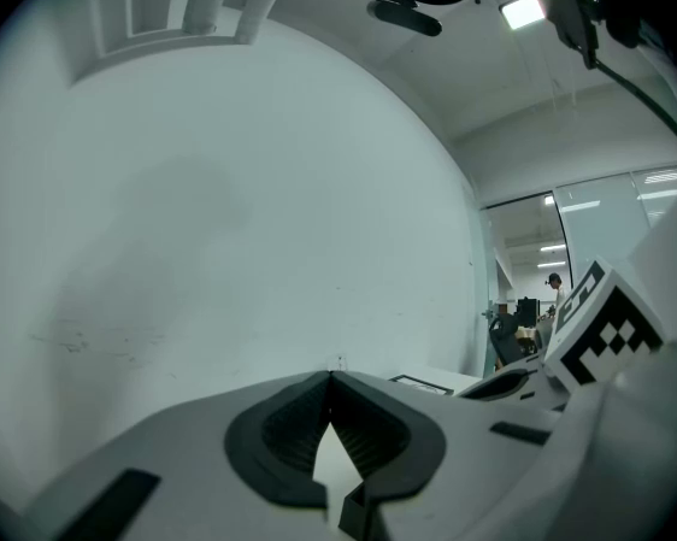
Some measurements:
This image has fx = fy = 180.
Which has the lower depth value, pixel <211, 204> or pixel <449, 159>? pixel <211, 204>
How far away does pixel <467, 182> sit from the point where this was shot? 153 cm
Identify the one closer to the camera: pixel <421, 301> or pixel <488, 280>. pixel <421, 301>
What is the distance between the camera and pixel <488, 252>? 154 cm
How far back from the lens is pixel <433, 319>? 77 cm
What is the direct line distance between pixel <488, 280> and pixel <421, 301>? 124 cm
